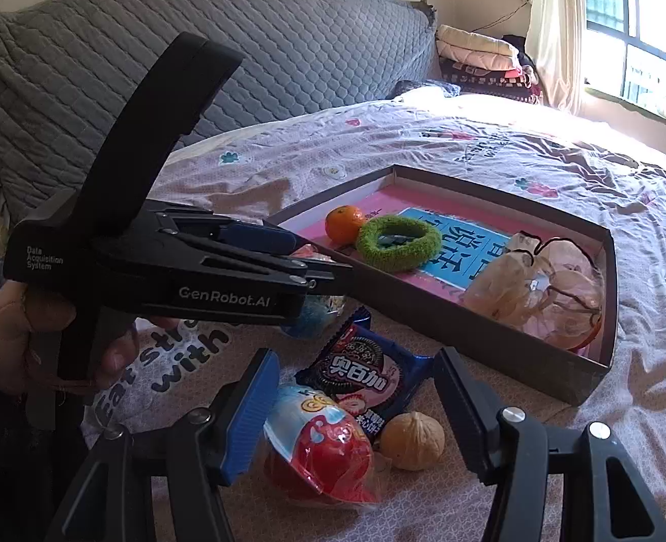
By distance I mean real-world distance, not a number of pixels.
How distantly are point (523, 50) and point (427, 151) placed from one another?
236.4 centimetres

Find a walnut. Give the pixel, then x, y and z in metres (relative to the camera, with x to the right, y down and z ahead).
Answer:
(413, 439), at (0.037, 0.079, 0.128)

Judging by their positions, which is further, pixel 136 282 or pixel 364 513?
pixel 364 513

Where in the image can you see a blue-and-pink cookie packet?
[366,374]

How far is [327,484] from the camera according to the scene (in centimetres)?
10.1

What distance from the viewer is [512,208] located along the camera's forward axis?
1.064ft

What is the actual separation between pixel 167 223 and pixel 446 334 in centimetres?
17.9

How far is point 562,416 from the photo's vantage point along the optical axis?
13.6cm

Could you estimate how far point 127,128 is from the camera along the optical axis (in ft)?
0.275

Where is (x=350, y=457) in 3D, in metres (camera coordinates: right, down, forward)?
(0.006, 0.075, 0.110)

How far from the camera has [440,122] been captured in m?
0.699

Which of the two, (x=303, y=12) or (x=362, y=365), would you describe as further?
(x=303, y=12)

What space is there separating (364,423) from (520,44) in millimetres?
2884

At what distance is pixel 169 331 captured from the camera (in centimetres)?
22.3

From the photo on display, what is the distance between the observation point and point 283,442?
0.115 metres

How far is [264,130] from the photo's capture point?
2.404ft

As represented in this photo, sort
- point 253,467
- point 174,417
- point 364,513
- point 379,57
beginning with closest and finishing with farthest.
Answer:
point 364,513
point 253,467
point 174,417
point 379,57

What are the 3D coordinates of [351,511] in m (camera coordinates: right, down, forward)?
(0.006, 0.117, 0.120)

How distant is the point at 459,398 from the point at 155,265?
0.347 feet
